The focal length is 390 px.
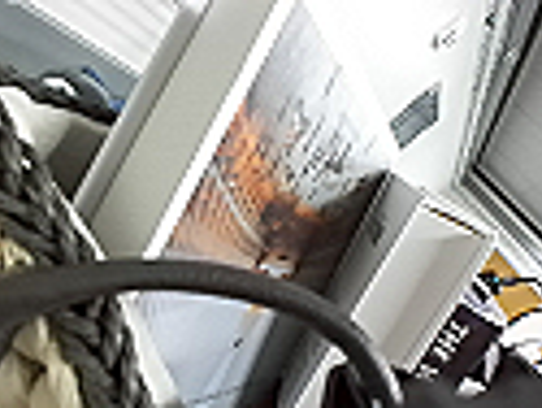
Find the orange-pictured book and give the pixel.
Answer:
[279, 175]

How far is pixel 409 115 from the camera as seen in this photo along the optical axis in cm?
178.2

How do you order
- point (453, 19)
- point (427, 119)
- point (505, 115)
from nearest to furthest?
1. point (453, 19)
2. point (427, 119)
3. point (505, 115)

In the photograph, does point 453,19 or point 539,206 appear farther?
point 539,206

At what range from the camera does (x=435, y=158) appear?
2712 millimetres

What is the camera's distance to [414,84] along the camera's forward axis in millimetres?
1559

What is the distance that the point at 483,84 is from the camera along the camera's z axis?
1932 millimetres

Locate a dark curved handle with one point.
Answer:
(179, 284)

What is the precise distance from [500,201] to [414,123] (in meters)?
2.368

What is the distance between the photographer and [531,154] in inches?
109.56

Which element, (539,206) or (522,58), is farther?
(539,206)

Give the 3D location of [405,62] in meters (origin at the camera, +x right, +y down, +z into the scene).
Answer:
(0.481, -0.503, 1.376)

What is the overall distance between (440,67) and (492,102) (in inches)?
35.94

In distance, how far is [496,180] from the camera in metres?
3.715

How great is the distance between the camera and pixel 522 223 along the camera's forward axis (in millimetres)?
3524

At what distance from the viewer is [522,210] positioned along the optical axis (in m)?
3.620

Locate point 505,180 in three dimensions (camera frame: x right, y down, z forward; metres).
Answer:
(2.187, -0.223, 3.521)

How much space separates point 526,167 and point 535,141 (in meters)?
0.420

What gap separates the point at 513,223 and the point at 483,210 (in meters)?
0.300
